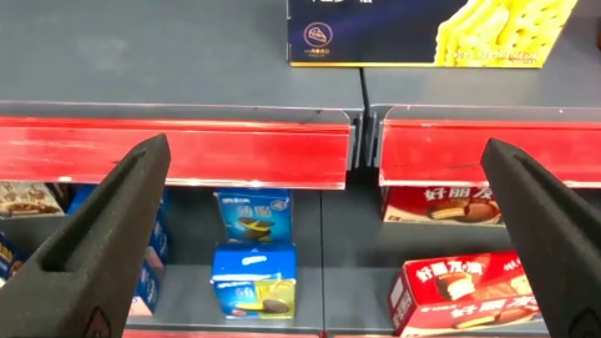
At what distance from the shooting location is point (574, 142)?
0.738ft

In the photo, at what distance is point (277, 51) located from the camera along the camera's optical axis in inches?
10.27

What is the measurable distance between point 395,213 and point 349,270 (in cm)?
11.2

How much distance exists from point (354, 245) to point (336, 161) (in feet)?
1.295

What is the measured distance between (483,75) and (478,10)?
0.040m

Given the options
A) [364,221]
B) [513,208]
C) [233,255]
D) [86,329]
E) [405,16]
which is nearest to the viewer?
[86,329]

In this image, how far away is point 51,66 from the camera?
25.3cm

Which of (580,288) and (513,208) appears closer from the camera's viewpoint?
(580,288)

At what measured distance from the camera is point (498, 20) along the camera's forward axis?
220 mm

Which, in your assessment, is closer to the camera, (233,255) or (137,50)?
(137,50)

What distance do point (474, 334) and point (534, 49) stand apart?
0.423 m

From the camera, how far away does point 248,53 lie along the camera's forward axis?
0.260 meters

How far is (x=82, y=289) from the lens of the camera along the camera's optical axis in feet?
0.233

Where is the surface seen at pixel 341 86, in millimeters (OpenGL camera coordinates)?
(24, 48, -239)

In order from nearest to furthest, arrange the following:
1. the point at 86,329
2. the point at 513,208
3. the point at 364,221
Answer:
the point at 86,329, the point at 513,208, the point at 364,221

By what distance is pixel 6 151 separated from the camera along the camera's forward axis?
0.238 metres

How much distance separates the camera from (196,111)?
0.231 meters

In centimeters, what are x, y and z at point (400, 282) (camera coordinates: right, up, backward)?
(12.3, -13.9, -50.1)

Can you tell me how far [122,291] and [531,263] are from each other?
0.315 feet

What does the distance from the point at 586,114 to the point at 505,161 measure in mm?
152

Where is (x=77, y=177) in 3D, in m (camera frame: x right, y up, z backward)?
(-0.135, -0.005, -0.246)

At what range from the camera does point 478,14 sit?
219mm
